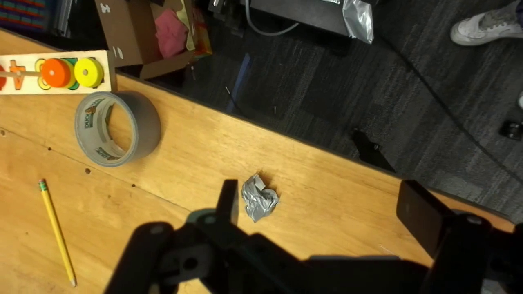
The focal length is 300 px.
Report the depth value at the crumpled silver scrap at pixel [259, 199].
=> I'd estimate 36.1 centimeters.
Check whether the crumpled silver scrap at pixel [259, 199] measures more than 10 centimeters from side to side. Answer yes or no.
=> No
